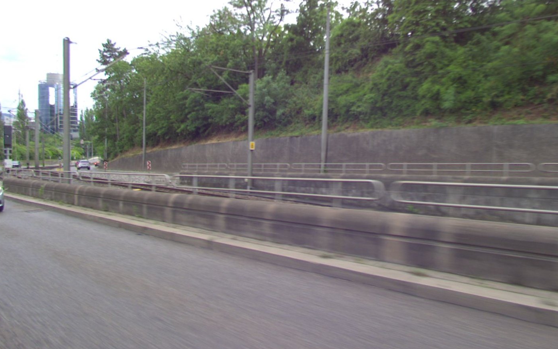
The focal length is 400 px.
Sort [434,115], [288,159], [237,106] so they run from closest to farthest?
[434,115] < [288,159] < [237,106]

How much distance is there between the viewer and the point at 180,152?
143ft

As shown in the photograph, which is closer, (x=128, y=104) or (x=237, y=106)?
(x=237, y=106)

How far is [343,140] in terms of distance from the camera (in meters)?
26.6

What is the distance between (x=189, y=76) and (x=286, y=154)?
26590 mm

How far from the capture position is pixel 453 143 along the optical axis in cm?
2129

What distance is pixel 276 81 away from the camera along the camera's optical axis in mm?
34274

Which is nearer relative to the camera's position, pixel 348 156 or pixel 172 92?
pixel 348 156

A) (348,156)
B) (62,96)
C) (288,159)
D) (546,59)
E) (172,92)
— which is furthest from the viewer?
(172,92)

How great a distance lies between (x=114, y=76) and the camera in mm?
61937

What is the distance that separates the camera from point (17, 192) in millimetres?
17524

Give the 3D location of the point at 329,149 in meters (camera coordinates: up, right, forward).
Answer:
(1.72, 3.50, 27.50)

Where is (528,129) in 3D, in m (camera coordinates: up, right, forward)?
(2.13, 12.08, 18.85)

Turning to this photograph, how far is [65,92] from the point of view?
14.3 metres

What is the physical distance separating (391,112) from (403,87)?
5.70ft

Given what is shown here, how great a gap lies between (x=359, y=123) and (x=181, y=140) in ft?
85.3

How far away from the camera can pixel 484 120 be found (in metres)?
21.8

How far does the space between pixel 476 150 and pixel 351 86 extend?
40.8 ft

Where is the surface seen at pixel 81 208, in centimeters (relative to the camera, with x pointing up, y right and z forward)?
(-94, -578, 1191)

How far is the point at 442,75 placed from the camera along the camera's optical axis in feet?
78.4

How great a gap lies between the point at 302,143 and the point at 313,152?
4.40 ft

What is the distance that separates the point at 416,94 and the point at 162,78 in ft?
93.1

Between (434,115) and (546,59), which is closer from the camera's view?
(546,59)
